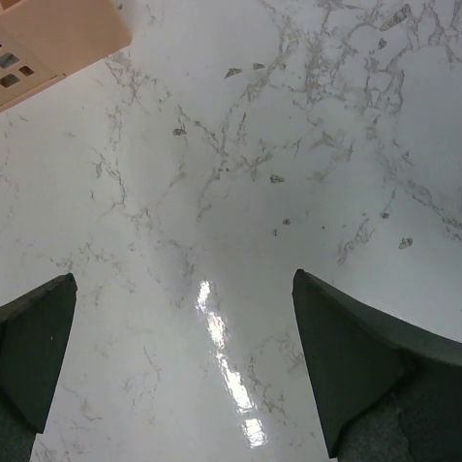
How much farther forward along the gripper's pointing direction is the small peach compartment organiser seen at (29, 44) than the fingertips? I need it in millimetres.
The small peach compartment organiser seen at (29, 44): 193 millimetres.
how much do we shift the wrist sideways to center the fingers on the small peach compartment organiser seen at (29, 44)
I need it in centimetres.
For the small peach compartment organiser seen at (29, 44): 10.9 centimetres to the left.
